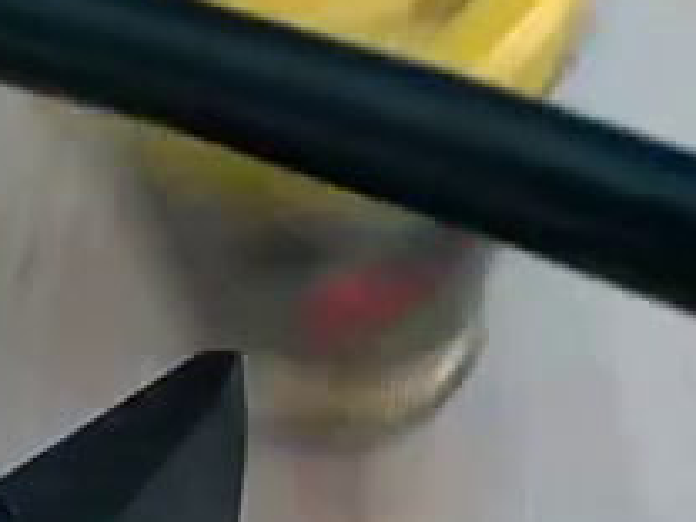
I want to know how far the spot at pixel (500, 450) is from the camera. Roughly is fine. 18 centimeters.
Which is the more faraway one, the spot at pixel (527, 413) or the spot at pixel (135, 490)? The spot at pixel (527, 413).
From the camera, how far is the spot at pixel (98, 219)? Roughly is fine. 19 centimeters.
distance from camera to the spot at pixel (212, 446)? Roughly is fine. 9 centimeters.
